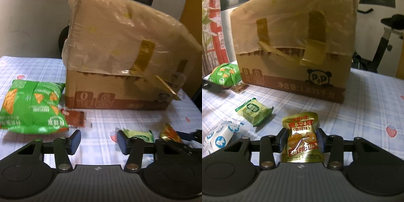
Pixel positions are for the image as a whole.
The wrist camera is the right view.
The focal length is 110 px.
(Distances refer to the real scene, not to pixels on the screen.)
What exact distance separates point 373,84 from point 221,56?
94.8 cm

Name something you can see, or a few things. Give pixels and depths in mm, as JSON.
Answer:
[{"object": "blue-checked tabletop", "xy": [379, 109], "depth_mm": 210}, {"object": "small green wrapped snack", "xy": [254, 112], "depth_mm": 190}, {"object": "taped brown cardboard box", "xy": [295, 62], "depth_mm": 213}]

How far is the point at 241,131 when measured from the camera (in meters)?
0.176

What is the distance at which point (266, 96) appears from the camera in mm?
261

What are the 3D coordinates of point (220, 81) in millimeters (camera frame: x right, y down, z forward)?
(-230, -56, 263)

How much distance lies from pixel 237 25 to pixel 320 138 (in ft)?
0.977

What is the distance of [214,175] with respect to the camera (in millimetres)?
36

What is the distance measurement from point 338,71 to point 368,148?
149 mm

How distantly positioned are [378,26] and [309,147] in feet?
4.125

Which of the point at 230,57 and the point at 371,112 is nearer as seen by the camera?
the point at 371,112

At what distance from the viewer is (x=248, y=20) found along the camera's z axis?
0.188 meters

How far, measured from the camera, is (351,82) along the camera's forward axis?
308 mm

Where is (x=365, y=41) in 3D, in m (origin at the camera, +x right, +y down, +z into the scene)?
(0.670, -0.637, 0.991)

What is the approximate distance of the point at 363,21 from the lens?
888mm

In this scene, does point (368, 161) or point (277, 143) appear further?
point (277, 143)

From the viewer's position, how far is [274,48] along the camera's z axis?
20.7cm

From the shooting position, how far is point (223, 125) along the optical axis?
141 millimetres

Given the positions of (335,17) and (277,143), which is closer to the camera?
(277,143)
